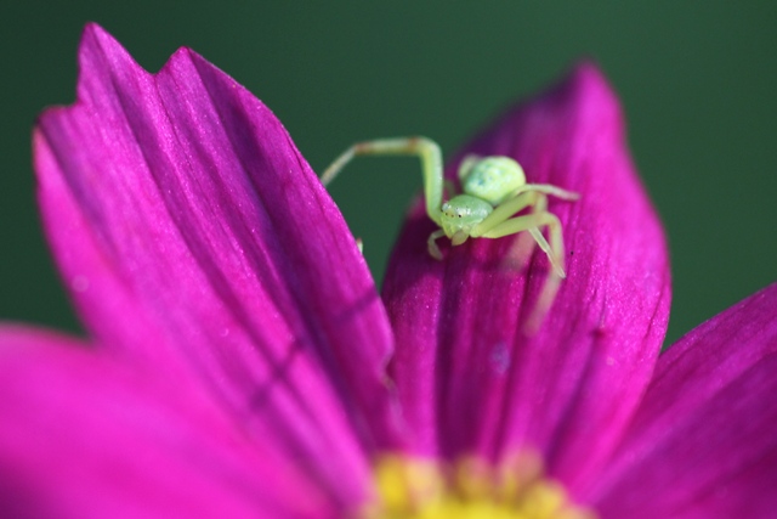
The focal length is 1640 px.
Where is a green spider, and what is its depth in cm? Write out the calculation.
Pixel: (476, 198)
Edges: (350, 147), (561, 235)
Span in the image = sqrt((561 - 350)**2 + (235 - 147)**2) = 229 px
Physical span ~ 1.1 cm
Depth = focal length * physical span / span in the image = 1640 * 1.1 / 229 = 7.9 cm
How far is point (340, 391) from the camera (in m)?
0.066
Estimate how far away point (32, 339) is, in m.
0.056
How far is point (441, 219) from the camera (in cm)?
7.7
